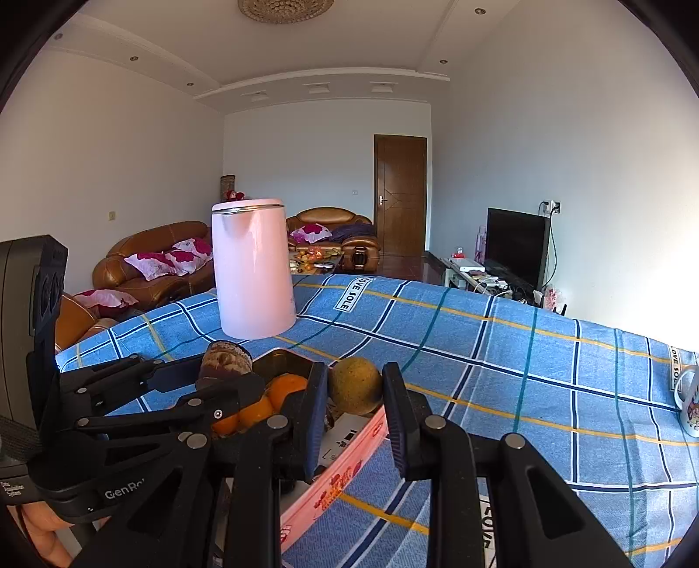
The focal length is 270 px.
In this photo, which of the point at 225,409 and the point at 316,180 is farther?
the point at 316,180

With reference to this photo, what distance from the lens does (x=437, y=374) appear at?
31.9 cm

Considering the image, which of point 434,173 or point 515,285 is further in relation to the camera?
point 434,173

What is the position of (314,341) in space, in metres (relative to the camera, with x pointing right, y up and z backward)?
(-0.059, -0.062, -0.404)

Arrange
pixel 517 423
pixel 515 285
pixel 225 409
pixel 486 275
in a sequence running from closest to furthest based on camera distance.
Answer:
pixel 225 409 < pixel 517 423 < pixel 515 285 < pixel 486 275

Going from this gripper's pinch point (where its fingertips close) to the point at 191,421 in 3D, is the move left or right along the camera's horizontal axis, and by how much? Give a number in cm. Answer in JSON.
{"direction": "left", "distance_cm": 7.2}

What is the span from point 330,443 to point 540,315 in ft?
1.14

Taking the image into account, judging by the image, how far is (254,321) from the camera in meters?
0.40

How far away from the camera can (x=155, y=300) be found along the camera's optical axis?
155.7 centimetres

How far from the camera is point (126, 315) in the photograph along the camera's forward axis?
1138mm

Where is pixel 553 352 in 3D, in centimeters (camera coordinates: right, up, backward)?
(28.5, -7.3, -29.8)

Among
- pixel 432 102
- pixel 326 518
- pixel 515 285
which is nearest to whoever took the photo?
pixel 326 518

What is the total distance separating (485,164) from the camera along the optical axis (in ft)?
7.00

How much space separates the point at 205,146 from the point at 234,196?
102.1cm

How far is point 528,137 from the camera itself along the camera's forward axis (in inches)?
53.49

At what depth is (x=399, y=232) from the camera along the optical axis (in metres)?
4.35

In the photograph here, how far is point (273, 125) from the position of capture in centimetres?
360.7

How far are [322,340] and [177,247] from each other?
2.77m

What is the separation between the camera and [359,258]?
333.7cm

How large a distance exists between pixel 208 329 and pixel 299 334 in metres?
0.17

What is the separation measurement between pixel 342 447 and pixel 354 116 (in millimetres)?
4587

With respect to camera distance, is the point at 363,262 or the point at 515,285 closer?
the point at 515,285

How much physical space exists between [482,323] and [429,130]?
4.51m

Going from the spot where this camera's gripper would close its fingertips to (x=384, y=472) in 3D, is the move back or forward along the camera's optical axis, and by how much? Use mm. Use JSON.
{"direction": "forward", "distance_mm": 63}

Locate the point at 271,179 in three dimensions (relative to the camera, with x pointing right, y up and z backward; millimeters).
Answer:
(-1319, 1986, -3930)

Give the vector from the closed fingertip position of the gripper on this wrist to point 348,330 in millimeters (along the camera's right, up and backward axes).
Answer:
(-8, -11, -295)

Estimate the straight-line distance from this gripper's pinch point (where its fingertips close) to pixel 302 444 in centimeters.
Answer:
6.0
